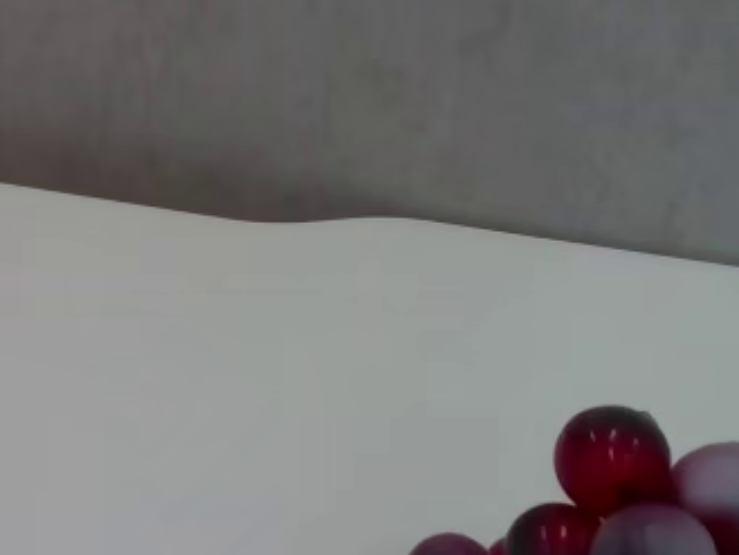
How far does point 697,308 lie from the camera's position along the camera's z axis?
0.44m

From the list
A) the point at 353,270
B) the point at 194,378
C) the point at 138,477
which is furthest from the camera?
the point at 353,270

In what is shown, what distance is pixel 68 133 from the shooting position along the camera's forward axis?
1.610 ft

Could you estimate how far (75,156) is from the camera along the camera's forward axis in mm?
494

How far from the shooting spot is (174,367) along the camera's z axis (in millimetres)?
374

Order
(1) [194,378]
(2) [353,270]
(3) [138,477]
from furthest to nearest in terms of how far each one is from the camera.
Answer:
(2) [353,270] → (1) [194,378] → (3) [138,477]

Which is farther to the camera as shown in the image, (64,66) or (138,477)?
(64,66)

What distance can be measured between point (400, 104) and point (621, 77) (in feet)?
0.24

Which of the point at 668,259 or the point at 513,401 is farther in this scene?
the point at 668,259

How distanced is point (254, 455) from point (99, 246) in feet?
0.42

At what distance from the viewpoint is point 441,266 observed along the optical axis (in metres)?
0.45

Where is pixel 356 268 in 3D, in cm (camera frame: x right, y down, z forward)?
(-0.4, -0.3, 44.2)

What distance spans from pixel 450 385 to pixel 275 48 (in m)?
0.14

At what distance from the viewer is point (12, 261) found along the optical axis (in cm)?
42.2

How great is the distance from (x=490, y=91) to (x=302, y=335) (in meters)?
0.11

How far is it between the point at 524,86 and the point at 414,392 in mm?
128

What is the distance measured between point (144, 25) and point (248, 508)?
0.687 feet

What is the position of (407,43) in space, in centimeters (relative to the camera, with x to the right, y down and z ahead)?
(1.2, -7.6, 45.5)

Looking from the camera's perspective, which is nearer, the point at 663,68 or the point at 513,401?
the point at 513,401

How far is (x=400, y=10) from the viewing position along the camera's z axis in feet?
1.48

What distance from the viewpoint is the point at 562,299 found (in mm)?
434

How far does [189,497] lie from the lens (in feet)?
1.05

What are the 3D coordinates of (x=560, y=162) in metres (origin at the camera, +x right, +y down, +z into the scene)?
(0.064, -0.038, 0.465)
